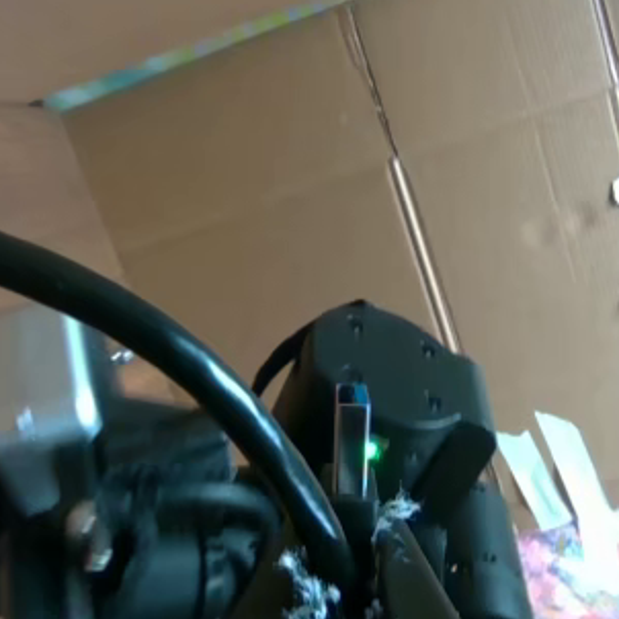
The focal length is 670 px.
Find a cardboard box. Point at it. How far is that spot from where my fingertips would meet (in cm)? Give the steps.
Where the fingertips would meet: at (350, 544), depth ≈ 9.5 cm
Cardboard box: at (376, 156), depth ≈ 92.6 cm
Forward = object depth - fingertip depth = 92.6 - 9.5 = 83.1 cm
Right of the fingertips ≈ 2.8 cm
Down from the fingertips ≈ -24.4 cm
Straight-line distance = √(forward² + right² + down²) = √(83.1² + 2.8² + (-24.4)²) = 86.7 cm
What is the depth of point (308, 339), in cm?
21.8
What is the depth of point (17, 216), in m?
0.799
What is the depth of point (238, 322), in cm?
100.6
